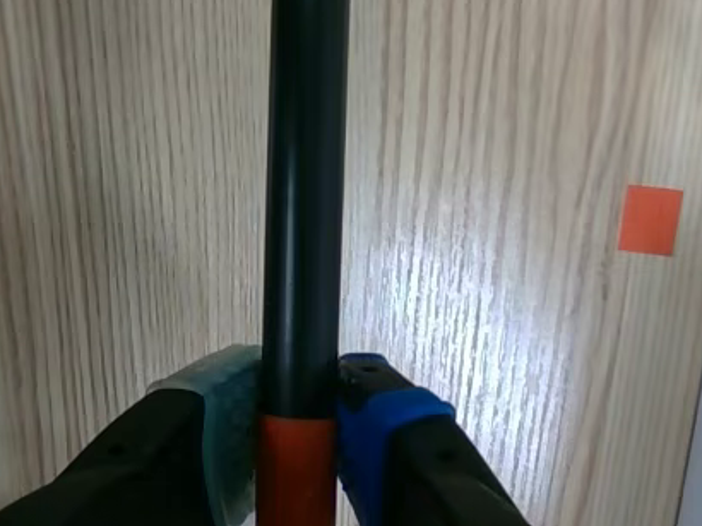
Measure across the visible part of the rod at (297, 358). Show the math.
Physical span ~ 1.1 cm
Edge pixels: (262, 358), (335, 360)
Span in the image = sqrt((335 - 262)**2 + (360 - 358)**2) = 73 px
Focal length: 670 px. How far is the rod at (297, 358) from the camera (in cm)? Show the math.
Distance = focal length * physical span / span in the image = 670 * 1.1 / 73 = 10.1 cm
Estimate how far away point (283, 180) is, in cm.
9.8
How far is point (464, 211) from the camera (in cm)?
17.8
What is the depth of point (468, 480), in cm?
8.2
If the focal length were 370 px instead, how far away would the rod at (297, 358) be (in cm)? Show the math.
Distance = focal length * physical span / span in the image = 370 * 1.1 / 73 = 5.6 cm
